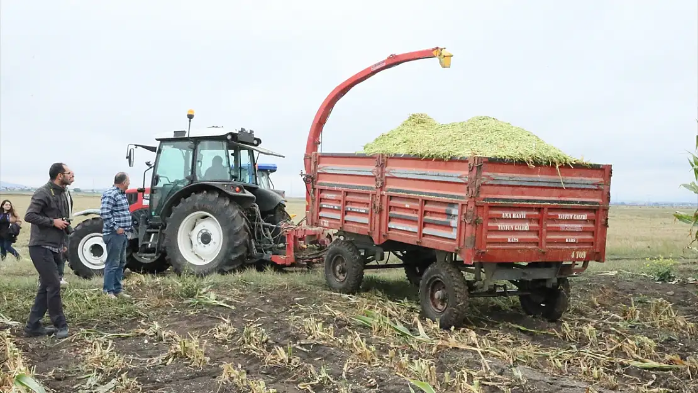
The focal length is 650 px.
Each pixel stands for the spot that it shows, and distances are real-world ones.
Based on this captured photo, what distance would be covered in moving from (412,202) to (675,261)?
327 inches

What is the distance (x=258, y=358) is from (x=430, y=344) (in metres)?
1.64

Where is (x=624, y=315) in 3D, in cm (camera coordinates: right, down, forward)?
(329, 143, 771)

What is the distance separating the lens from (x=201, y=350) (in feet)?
18.4

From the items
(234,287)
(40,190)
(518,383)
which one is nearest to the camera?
(518,383)

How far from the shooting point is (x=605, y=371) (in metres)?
5.65

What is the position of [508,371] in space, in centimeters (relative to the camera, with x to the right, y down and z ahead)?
(134, 147, 541)

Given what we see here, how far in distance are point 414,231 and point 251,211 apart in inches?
144

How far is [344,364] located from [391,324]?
1.30m

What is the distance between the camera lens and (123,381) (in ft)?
16.4

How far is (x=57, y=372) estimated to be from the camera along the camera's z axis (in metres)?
5.29

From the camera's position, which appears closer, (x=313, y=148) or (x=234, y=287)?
(x=234, y=287)

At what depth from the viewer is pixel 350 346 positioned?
19.6 ft

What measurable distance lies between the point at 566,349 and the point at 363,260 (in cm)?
319

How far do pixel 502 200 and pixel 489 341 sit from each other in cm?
149

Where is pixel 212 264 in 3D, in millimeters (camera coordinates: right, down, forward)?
(-2090, 1038, 9867)

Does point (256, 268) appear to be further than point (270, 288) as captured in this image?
Yes

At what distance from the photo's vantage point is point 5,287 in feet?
27.4

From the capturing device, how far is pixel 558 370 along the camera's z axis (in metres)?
5.59

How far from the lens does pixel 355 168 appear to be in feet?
28.1

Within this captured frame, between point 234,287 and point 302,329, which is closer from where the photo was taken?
point 302,329

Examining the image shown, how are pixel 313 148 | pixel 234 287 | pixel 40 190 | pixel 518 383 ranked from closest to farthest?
pixel 518 383, pixel 40 190, pixel 234 287, pixel 313 148

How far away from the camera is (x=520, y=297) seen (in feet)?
26.9
